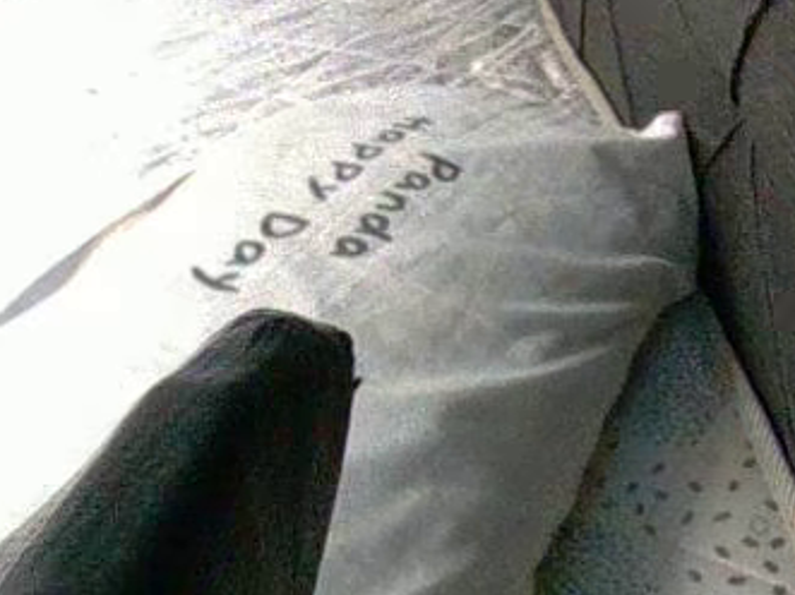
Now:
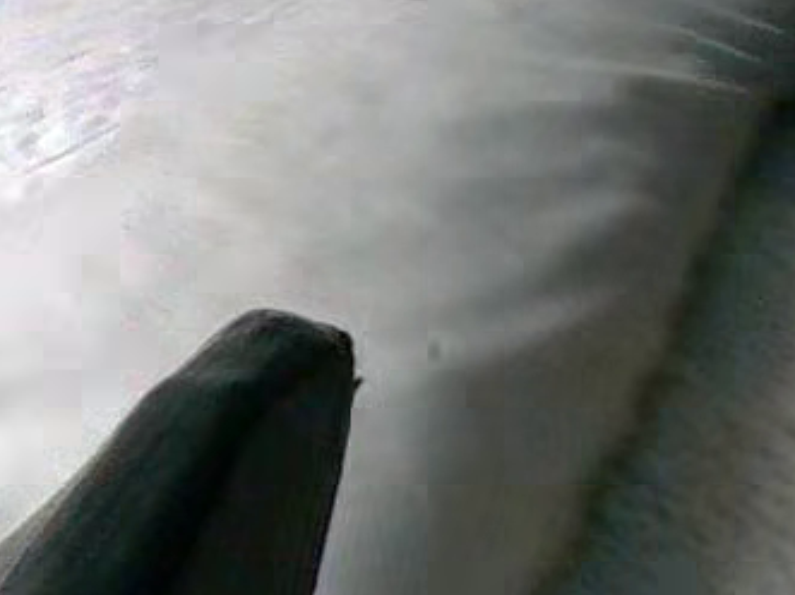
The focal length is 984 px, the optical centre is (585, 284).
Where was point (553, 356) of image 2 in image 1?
out of view
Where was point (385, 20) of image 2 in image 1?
[198, 325]
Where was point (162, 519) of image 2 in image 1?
on the gripper
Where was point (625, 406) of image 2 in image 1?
out of view
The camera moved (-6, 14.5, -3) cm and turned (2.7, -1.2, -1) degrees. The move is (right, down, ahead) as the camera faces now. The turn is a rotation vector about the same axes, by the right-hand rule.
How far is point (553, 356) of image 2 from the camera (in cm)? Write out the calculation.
Same point in image 1: out of view, so can't triangulate
Depth by eye ≈ 31.0 cm
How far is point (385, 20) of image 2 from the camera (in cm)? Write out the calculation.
Same point in image 1: (198, 325)
Lens distortion: small
With the camera's turn undone = (198, 325) rotated by (-2.7, 1.2, 1) degrees = (219, 365)
Parallax in y = 365 − 20 = 345 px
Pixels from centre = 365 − 284 = 81 px
Depth = (focal length × move down − pixels from centre × move ahead) / parallax = (984 × 14.5 − 81 × (-3)) / 345 = (14268 − (-243)) / 345 = 14511 / 345 = 42.1 cm
